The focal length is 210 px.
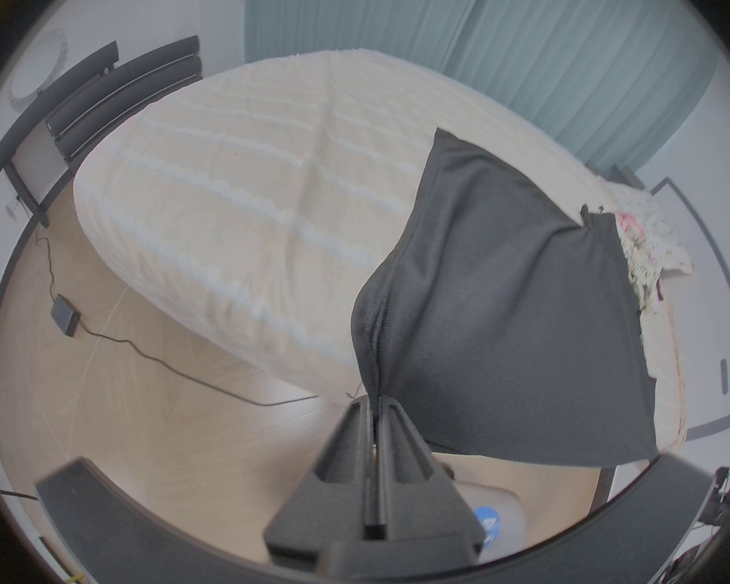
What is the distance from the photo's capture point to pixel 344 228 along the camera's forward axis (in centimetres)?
17.6

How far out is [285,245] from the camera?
0.518ft

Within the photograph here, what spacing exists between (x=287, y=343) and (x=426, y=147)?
0.32 metres

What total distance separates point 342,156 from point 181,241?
189 millimetres

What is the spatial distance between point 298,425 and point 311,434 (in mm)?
39

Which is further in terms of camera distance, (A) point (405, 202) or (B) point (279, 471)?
(B) point (279, 471)

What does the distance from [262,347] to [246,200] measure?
0.13 metres

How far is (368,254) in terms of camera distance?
0.554 ft

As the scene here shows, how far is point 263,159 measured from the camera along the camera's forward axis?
0.19 metres

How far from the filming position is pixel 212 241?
0.15 meters

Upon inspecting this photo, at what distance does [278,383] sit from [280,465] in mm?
205

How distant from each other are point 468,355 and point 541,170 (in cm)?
55.5

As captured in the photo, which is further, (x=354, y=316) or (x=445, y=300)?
(x=445, y=300)

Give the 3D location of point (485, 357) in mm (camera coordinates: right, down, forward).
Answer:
(100, 55, 157)

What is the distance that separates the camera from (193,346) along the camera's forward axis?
0.47 m

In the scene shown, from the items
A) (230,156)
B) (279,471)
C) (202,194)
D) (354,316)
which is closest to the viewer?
(354,316)

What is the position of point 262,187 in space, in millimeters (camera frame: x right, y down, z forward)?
(-98, -99, 178)

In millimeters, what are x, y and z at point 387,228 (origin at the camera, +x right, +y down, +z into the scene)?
(20, -57, 185)

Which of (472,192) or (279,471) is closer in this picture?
(472,192)

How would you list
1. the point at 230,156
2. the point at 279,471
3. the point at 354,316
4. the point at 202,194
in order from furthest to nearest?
the point at 279,471
the point at 230,156
the point at 202,194
the point at 354,316

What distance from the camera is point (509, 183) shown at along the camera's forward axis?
0.819 ft

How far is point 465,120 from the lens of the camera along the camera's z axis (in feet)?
1.27

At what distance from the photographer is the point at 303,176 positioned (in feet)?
0.61
